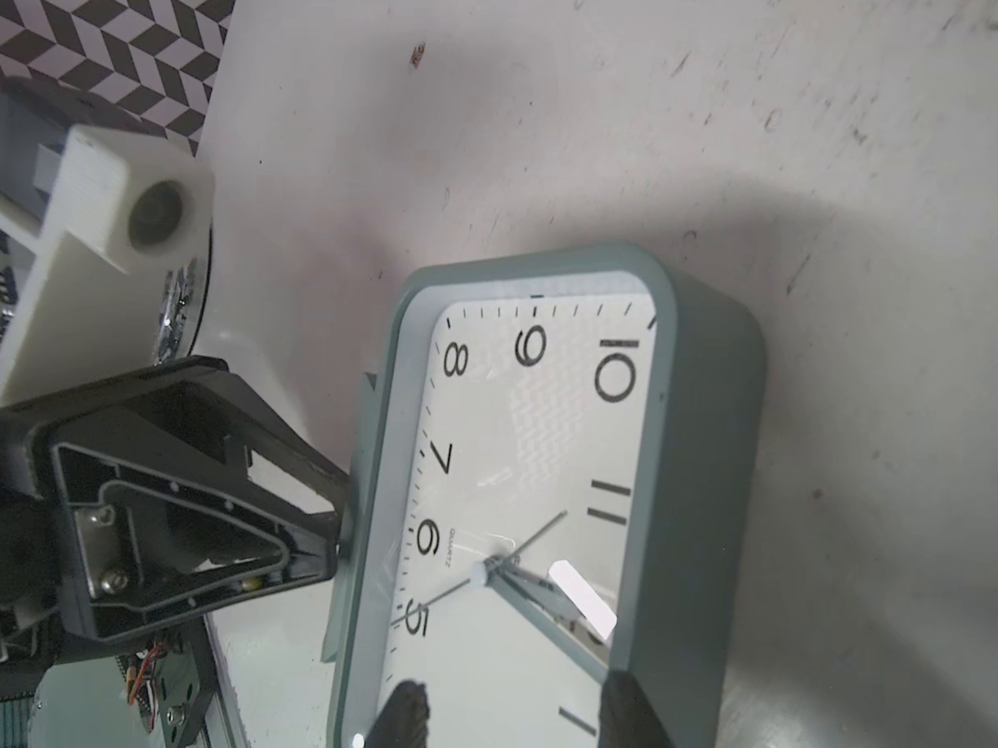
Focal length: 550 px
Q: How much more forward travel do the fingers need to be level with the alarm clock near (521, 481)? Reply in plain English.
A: Roughly 5.6 cm ahead of the tips.
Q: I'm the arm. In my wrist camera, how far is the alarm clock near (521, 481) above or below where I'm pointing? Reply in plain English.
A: You need 0.6 cm up.
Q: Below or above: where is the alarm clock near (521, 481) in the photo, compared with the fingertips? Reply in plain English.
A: In the photo, the alarm clock near (521, 481) is above the fingertips.
